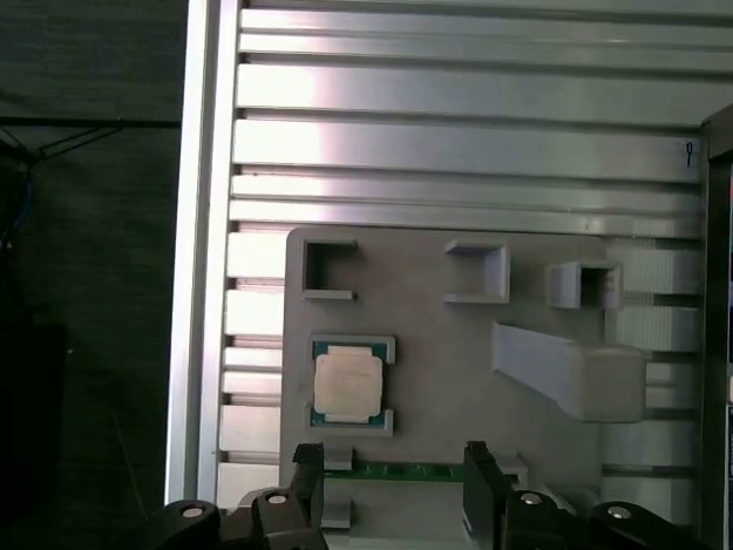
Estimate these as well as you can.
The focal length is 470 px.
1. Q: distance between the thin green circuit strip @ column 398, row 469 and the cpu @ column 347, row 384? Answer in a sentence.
Taking depth into account, the thin green circuit strip @ column 398, row 469 and the cpu @ column 347, row 384 are 6.6 cm apart.
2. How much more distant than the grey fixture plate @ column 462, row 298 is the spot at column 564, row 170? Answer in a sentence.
Compared with the grey fixture plate @ column 462, row 298, the spot at column 564, row 170 is farther from the lens by 4.9 cm.
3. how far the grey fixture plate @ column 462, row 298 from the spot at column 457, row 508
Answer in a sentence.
The real-world distance between the grey fixture plate @ column 462, row 298 and the spot at column 457, row 508 is approximately 14.7 cm.
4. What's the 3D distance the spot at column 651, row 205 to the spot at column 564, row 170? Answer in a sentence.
A string stretched from the spot at column 651, row 205 to the spot at column 564, row 170 would measure 6.6 cm.
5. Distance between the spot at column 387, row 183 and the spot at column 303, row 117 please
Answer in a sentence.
As the crow flies, the spot at column 387, row 183 to the spot at column 303, row 117 is 7.6 cm.
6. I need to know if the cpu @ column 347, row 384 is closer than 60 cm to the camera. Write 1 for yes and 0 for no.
1
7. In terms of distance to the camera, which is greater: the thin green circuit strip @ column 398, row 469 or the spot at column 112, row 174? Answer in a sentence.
Of the thin green circuit strip @ column 398, row 469 and the spot at column 112, row 174, the more remote from the camera is the spot at column 112, row 174.
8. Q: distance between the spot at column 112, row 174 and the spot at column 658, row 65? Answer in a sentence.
Measured point to point, the spot at column 112, row 174 and the spot at column 658, row 65 are 122.9 cm apart.
